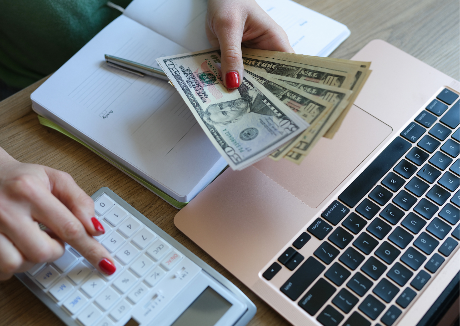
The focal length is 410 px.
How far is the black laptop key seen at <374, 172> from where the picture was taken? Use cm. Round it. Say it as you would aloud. thirty-seven centimetres
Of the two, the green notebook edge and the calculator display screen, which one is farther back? the green notebook edge
